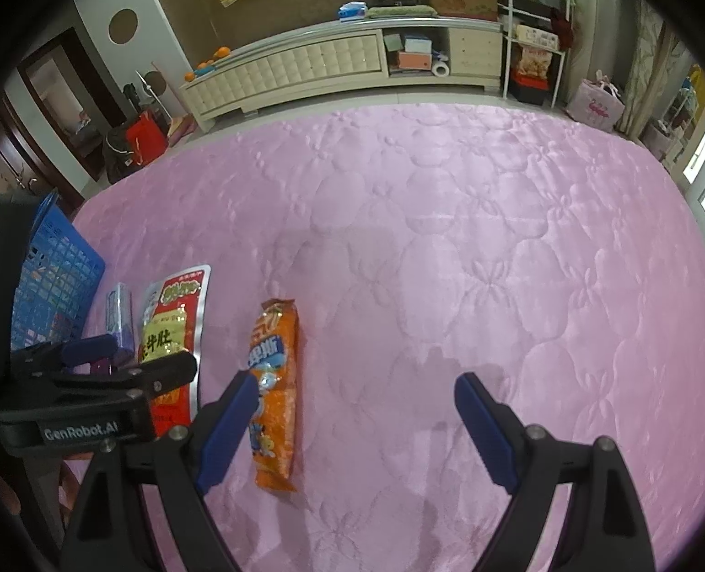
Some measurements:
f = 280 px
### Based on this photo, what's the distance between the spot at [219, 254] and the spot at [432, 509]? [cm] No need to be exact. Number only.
23

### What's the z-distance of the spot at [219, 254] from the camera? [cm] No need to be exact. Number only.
21

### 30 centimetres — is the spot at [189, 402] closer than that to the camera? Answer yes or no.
Yes.

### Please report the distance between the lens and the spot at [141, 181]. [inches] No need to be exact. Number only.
14

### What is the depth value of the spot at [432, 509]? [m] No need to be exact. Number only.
0.10

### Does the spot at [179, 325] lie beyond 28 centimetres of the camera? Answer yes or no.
No.

